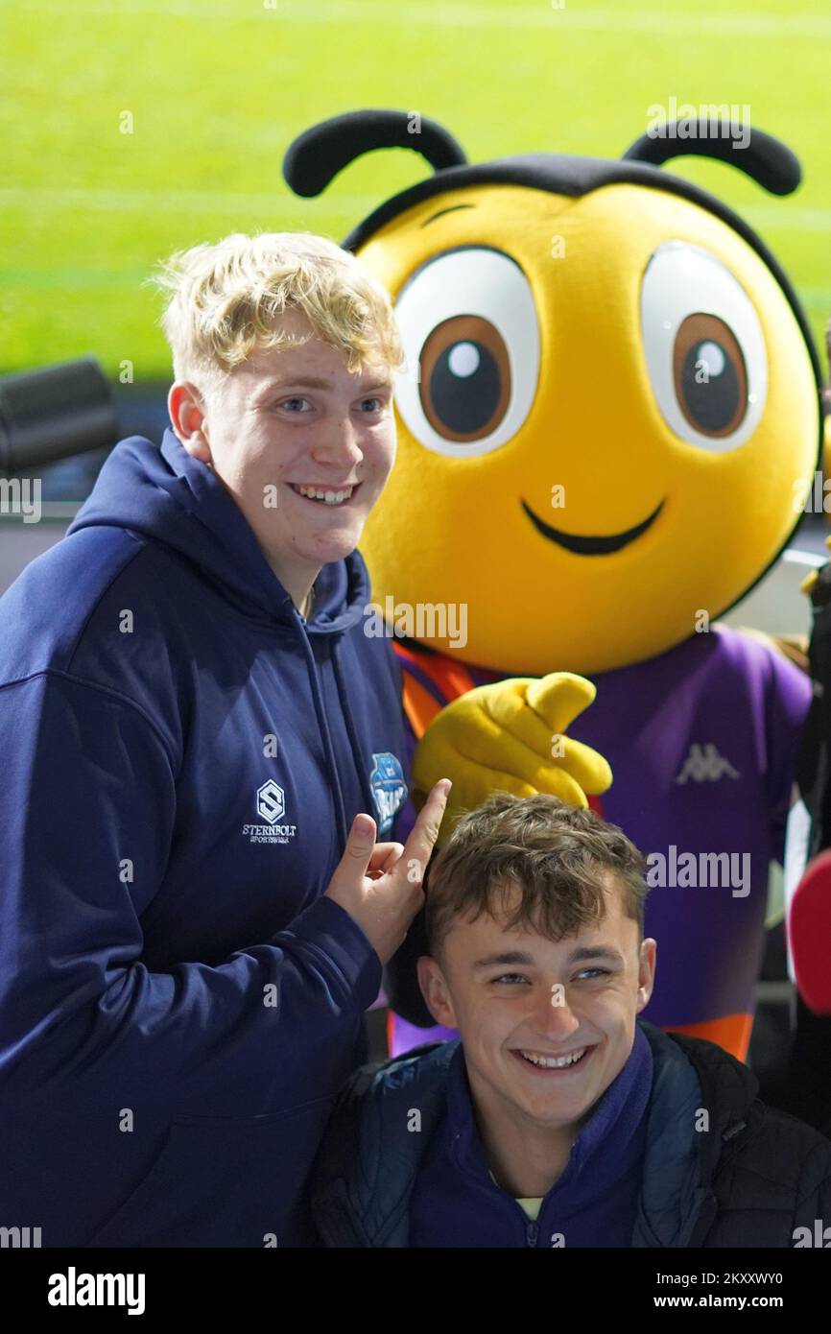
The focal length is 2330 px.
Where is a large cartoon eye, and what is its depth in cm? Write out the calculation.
Location: (701, 348)
Edge pixels: (676, 242), (725, 450)
Apparent size = √((725 − 676)² + (450 − 242)²) = 214 px
True size ≈ 25.9 cm
Depth = focal length × true size ÷ apparent size = 2330 × 25.9 ÷ 214 = 282.0 cm
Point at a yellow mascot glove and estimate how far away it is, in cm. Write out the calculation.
Location: (511, 746)
Edge pixels: (413, 770), (594, 698)
Apparent size = √((594 − 413)² + (770 − 698)²) = 195 px
True size ≈ 22.1 cm
Depth = focal length × true size ÷ apparent size = 2330 × 22.1 ÷ 195 = 264.1 cm
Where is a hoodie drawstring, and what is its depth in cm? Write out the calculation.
Location: (321, 728)
Edge pixels: (293, 603), (345, 844)
Apparent size = √((345 − 293)² + (844 − 603)²) = 247 px
True size ≈ 26.2 cm
Depth = focal length × true size ÷ apparent size = 2330 × 26.2 ÷ 247 = 247.1 cm
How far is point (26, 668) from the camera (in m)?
2.272
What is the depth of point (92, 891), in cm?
227.2
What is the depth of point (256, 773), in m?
2.370
